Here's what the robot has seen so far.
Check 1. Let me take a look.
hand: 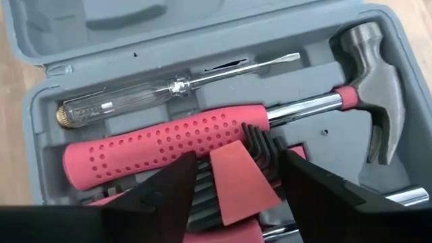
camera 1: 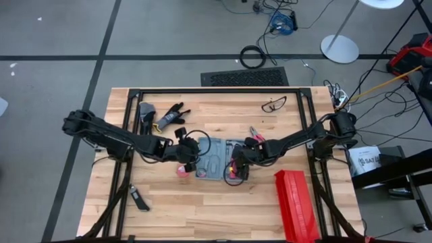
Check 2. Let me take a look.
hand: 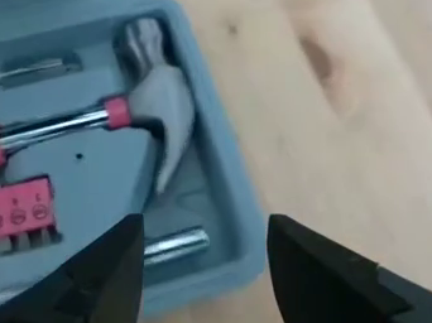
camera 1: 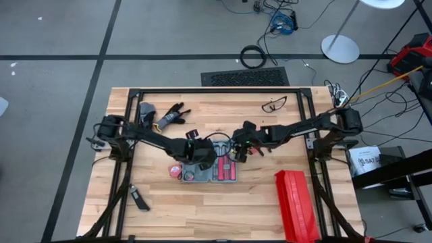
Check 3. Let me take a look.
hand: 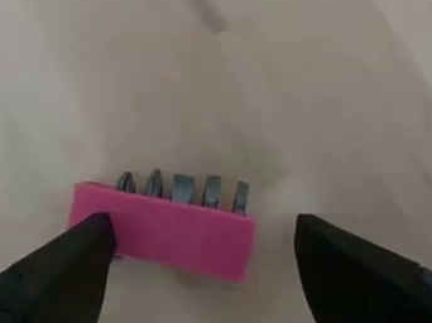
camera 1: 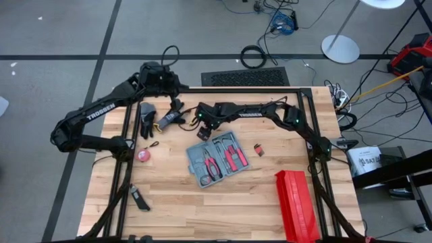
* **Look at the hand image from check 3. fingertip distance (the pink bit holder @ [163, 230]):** 1 cm.
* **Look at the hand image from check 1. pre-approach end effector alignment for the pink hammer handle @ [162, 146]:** 4 cm to the left, 1 cm up.
